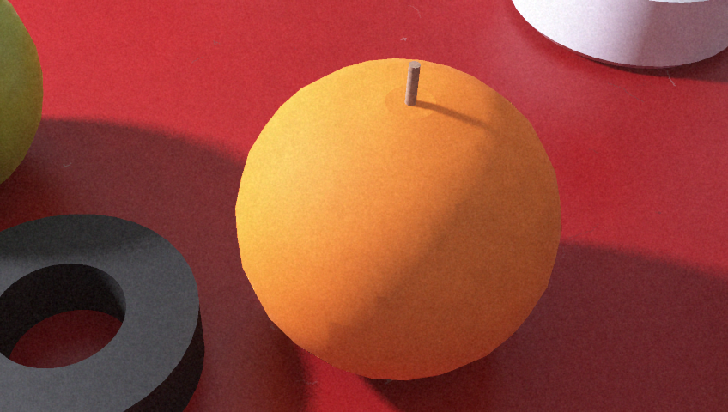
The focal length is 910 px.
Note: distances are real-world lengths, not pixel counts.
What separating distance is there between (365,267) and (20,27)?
129 mm

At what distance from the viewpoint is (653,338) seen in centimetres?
24.9

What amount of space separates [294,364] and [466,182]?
77 mm

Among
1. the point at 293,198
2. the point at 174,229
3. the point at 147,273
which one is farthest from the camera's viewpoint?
the point at 174,229

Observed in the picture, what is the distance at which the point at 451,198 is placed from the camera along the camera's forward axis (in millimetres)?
188

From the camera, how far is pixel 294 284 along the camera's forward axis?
197mm

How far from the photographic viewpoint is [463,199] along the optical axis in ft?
0.62

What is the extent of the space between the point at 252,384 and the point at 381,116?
0.264 feet

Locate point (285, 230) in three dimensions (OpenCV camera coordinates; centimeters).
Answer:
(-1.7, 0.5, 19.6)

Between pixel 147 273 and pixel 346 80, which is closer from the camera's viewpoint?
pixel 346 80

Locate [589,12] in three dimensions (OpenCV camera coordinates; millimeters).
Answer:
(80, -68, 323)

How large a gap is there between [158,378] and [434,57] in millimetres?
173

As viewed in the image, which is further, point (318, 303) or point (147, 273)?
point (147, 273)

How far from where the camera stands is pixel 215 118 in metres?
0.30

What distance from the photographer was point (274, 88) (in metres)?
0.32

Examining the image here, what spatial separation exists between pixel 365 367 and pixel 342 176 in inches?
1.82

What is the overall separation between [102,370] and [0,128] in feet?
0.24

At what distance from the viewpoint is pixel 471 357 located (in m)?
0.21

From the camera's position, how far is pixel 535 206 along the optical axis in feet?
0.65

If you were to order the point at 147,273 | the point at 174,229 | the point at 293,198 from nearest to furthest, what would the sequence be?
the point at 293,198 → the point at 147,273 → the point at 174,229

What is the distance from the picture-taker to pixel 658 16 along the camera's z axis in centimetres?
31.6

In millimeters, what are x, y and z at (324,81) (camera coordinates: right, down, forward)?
(-9, -29, 213)

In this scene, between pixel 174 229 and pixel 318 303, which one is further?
pixel 174 229
